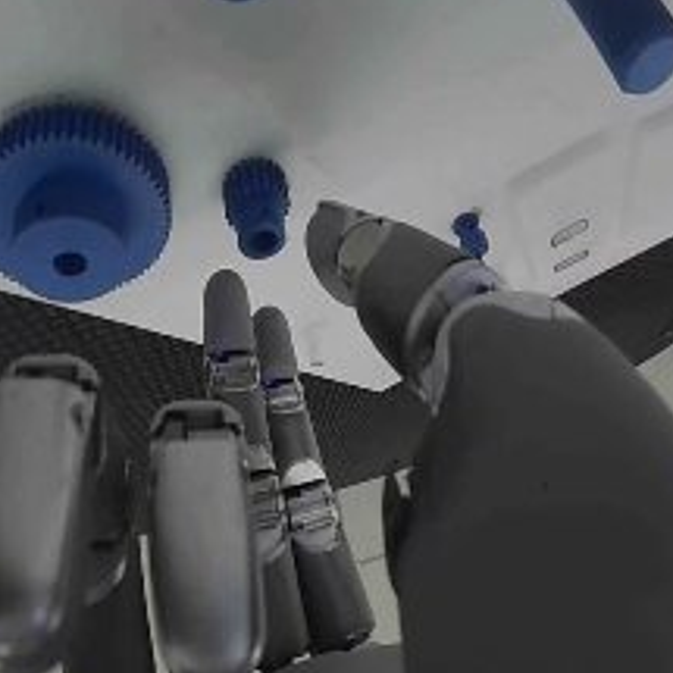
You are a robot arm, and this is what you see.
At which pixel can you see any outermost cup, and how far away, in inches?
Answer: no outermost cup in view
Give a pixel on a blue gear, and its distance along the optical axis in inches.
Answer: 70,198, 3.9 inches
